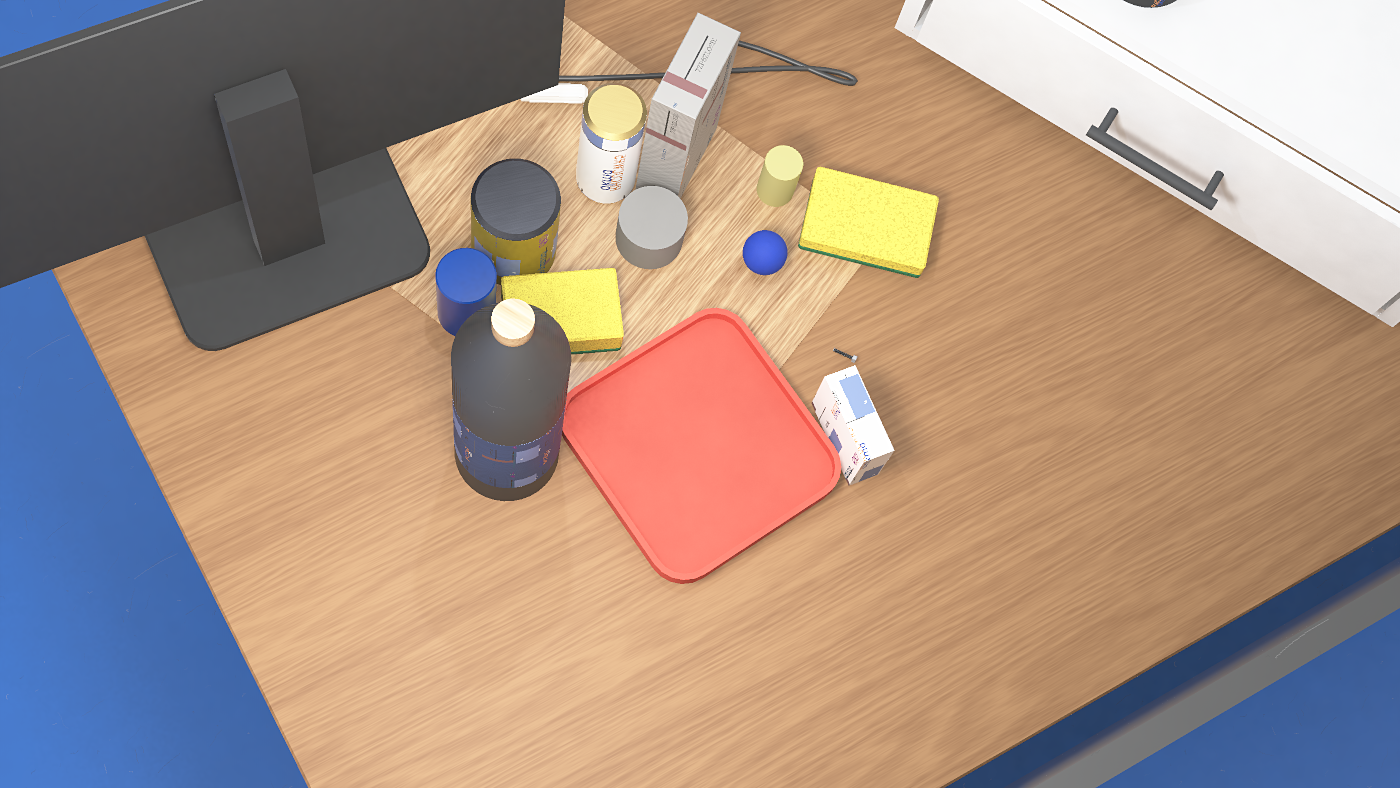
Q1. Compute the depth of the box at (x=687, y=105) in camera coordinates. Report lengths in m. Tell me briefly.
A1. Roughly 1.58 m from the viewpoint.

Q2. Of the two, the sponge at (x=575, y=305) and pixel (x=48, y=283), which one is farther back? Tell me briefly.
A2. Farther: pixel (x=48, y=283)

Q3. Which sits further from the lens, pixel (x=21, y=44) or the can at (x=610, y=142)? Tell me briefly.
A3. Pixel (x=21, y=44) is the farther one.

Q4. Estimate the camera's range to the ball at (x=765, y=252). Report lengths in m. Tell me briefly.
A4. That's 1.70 m.

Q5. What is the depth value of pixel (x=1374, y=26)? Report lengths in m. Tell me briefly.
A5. Somewhere near 1.67 m.

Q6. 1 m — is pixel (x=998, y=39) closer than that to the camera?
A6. No

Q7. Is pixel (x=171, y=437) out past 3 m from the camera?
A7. No

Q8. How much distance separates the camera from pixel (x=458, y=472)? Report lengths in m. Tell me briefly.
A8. About 1.64 m from the camera.

